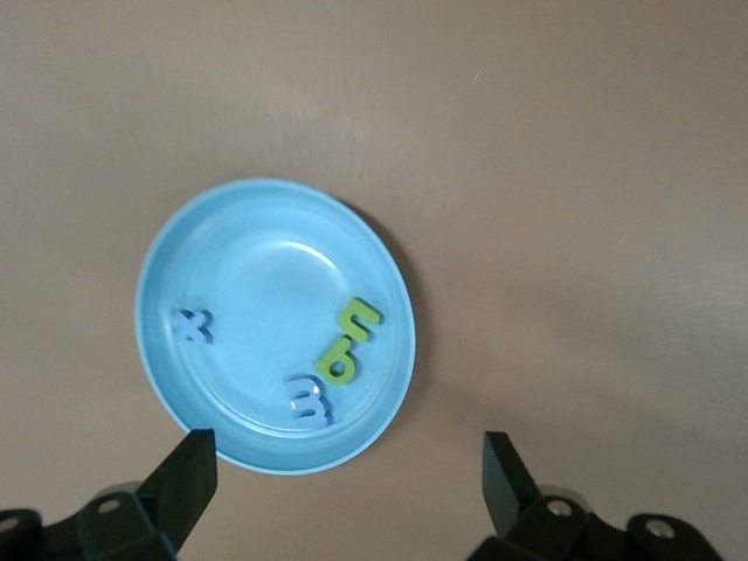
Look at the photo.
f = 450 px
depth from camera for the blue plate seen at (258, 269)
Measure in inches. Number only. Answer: 12.4
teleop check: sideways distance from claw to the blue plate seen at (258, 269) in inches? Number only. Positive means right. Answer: -2.9
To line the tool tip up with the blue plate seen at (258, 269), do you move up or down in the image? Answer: up
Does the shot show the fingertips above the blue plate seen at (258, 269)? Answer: no
